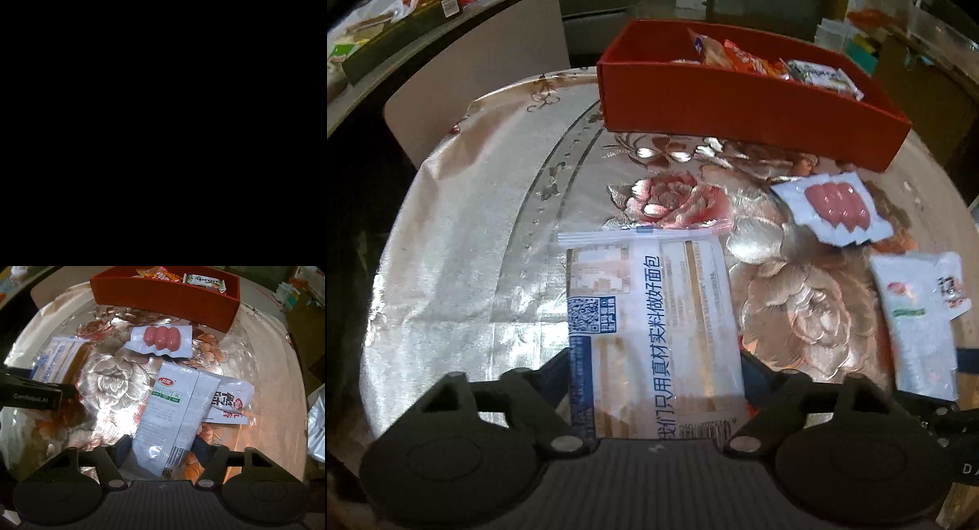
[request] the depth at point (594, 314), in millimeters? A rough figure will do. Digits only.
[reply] 140
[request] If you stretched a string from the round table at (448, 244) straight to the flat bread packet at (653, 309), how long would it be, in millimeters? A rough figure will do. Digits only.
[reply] 165
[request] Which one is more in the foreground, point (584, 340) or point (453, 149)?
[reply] point (584, 340)
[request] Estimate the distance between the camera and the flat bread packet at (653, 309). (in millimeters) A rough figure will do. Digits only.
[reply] 140
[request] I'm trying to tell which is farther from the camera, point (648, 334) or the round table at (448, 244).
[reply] round table at (448, 244)
